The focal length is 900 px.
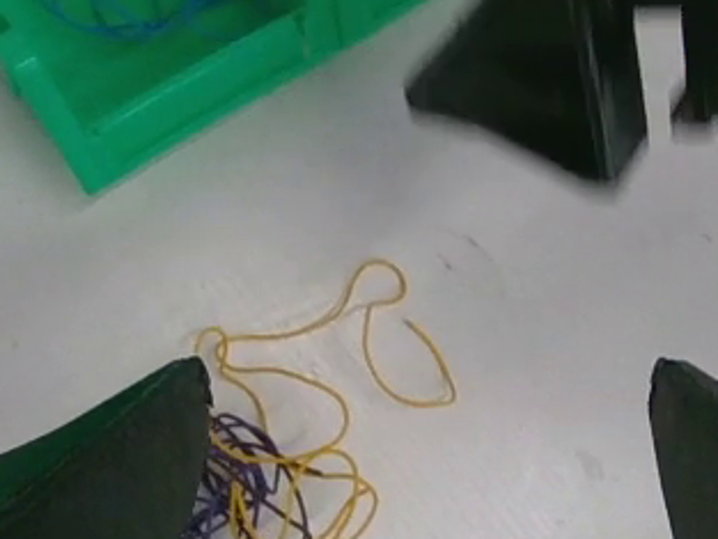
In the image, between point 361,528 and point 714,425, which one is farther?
point 361,528

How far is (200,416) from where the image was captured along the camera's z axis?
150 mm

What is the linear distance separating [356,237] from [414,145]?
0.05 m

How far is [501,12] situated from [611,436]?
0.836 ft

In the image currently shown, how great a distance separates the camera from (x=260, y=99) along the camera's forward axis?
0.40 m

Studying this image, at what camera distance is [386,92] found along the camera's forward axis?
0.41 m

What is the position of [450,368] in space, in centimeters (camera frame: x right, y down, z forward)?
(4.2, 4.5, 40.6)

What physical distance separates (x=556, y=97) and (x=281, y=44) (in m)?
0.16

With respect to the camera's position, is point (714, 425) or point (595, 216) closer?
point (714, 425)

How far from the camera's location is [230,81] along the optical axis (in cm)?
36.0

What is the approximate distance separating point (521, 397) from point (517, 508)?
5.0 centimetres

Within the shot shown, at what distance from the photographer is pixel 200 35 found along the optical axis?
39.0 cm

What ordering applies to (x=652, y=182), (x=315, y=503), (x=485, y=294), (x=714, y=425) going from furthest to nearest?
(x=652, y=182) > (x=485, y=294) > (x=315, y=503) > (x=714, y=425)

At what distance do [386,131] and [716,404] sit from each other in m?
0.31

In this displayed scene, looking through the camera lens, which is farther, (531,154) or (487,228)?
(487,228)

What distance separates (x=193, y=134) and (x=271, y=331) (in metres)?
0.09

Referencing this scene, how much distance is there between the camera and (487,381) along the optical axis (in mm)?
409

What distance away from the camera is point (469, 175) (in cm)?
41.8

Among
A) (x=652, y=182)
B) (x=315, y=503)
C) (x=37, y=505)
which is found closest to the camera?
(x=37, y=505)

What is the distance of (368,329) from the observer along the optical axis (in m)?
0.40

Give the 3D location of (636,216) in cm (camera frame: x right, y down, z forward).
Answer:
(13.8, -2.6, 43.7)

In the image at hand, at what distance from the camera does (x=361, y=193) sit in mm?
405

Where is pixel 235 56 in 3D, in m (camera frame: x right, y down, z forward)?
(-0.047, -0.082, 0.354)
